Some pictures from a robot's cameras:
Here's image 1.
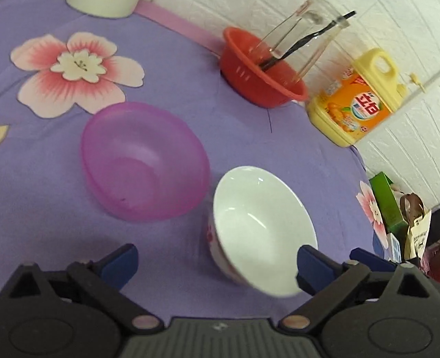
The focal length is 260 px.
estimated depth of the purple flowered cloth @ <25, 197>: 14 cm
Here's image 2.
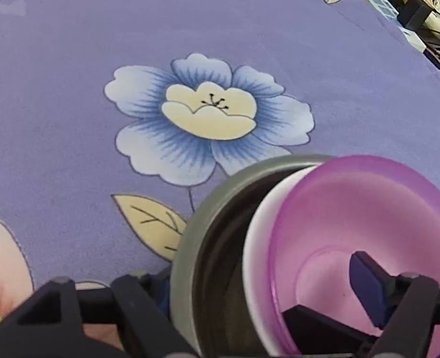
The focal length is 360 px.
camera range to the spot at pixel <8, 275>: 14 cm
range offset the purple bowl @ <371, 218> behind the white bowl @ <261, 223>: 3 cm
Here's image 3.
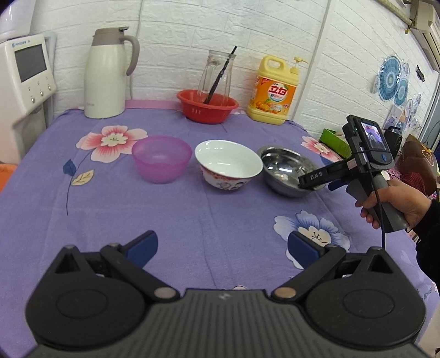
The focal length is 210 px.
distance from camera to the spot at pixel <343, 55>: 69 cm
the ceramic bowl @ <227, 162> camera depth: 38 cm
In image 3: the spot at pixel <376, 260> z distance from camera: 7 cm
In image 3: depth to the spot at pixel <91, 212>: 24 cm
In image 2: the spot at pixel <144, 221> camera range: 17 cm
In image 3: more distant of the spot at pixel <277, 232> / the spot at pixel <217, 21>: The spot at pixel <217, 21>
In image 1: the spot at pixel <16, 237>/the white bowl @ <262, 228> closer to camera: The spot at pixel <16, 237>
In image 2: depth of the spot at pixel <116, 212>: 17 cm
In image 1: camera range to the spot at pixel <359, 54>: 48 cm
